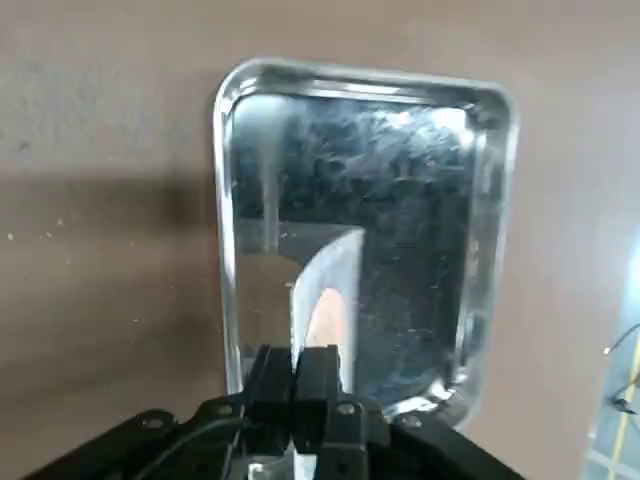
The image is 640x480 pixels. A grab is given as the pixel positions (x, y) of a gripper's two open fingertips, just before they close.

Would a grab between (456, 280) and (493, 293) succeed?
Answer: Yes

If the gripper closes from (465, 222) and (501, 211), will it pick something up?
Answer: Yes

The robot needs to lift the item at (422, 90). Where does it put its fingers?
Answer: [[455, 210], [510, 215]]

